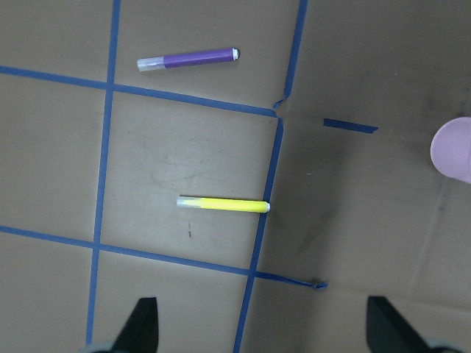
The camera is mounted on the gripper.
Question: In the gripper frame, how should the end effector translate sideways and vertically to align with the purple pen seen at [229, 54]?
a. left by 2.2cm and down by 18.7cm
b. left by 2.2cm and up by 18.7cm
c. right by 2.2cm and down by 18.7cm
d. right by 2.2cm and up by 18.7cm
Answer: b.

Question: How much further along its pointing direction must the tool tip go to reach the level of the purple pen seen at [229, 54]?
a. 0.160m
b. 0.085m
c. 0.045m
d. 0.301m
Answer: d.

